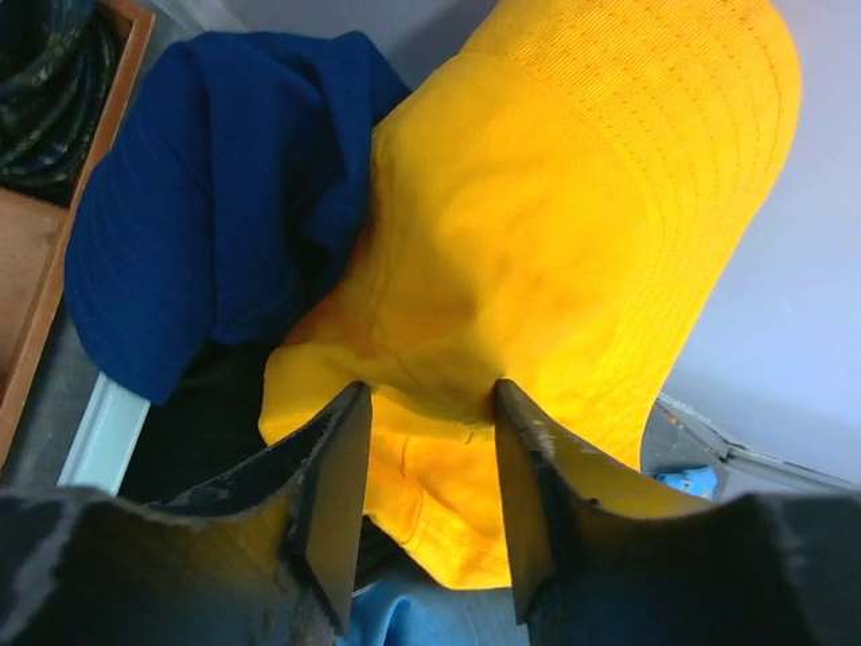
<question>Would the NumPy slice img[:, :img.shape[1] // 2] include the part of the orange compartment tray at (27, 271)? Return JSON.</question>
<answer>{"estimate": "yes"}</answer>
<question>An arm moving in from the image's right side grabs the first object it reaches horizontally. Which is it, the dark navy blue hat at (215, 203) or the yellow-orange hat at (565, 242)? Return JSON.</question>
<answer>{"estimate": "the yellow-orange hat"}</answer>
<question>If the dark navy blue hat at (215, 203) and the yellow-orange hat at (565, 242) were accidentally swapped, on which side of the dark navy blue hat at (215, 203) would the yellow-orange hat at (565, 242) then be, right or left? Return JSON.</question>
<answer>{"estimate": "left"}</answer>
